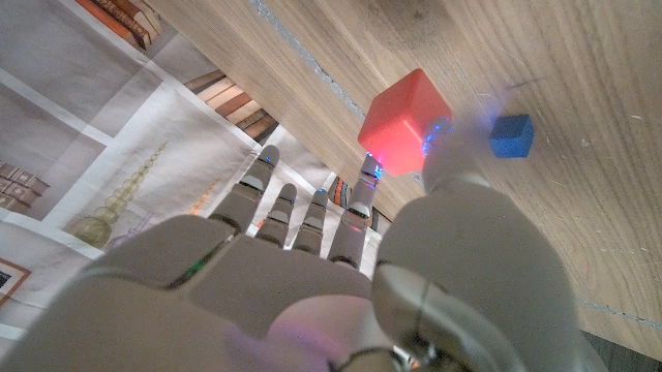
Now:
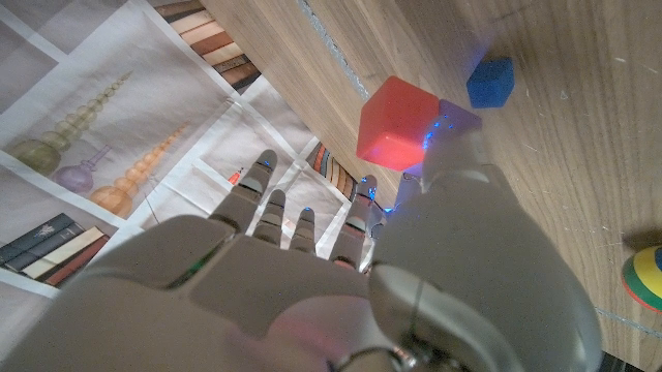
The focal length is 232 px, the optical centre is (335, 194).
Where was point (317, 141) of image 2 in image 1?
[334, 175]
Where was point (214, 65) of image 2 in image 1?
[237, 123]
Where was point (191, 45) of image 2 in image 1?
[216, 109]
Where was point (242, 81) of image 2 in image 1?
[263, 133]
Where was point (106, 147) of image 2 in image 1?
[148, 213]
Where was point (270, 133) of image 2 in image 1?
[291, 176]
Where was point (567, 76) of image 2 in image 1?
[586, 129]
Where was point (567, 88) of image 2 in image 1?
[587, 137]
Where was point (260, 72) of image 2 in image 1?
[277, 122]
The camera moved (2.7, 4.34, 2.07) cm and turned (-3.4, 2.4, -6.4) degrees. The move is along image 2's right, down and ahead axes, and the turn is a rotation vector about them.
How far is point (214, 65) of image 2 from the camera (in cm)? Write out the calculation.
Same point in image 1: (237, 123)
Lens distortion: small, but non-square pixels can throw off triangulation
Estimated depth ≈ 46.8 cm
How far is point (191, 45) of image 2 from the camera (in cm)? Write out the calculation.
Same point in image 1: (216, 109)
Lens distortion: small, but non-square pixels can throw off triangulation
Estimated depth ≈ 44.8 cm
